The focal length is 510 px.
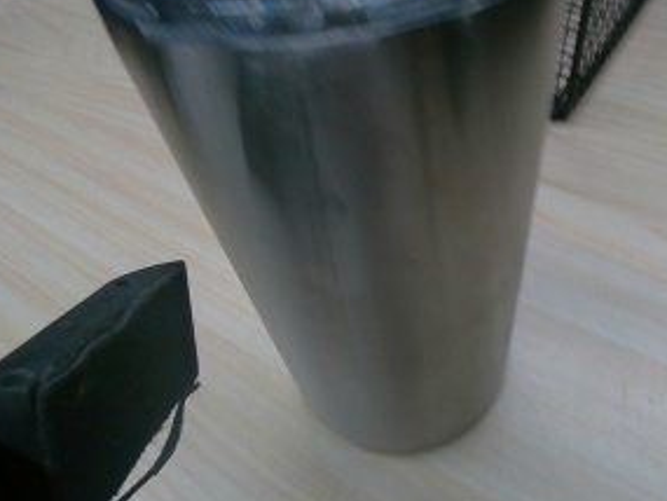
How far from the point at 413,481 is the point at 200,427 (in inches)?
3.37

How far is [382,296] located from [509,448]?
0.10 m

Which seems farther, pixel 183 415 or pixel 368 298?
pixel 183 415

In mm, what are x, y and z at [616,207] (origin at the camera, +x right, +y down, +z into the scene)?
(142, -22, 239)

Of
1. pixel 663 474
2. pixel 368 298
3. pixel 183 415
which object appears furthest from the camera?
pixel 183 415

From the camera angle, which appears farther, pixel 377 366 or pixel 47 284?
pixel 47 284

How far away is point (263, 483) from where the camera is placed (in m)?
0.19

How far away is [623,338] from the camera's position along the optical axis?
19.5 centimetres

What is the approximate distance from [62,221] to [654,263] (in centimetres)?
31.1

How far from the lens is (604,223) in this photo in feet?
0.77

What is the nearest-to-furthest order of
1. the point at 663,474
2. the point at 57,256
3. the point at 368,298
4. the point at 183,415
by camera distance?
the point at 368,298 < the point at 663,474 < the point at 183,415 < the point at 57,256

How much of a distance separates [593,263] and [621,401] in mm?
66

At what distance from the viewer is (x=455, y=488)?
173mm

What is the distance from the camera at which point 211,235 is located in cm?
27.7

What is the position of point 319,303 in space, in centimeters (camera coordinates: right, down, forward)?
(-0.3, 1.3, 12.5)

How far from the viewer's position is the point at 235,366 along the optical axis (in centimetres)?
22.2

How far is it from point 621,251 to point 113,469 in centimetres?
22.4

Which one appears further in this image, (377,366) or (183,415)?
(183,415)

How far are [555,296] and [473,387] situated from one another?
0.08m

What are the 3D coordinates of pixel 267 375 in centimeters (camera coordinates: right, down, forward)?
(-2.6, 5.2, 21.7)

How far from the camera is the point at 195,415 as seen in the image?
21.1cm

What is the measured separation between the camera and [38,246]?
0.966ft

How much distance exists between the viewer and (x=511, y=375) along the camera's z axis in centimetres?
19.5
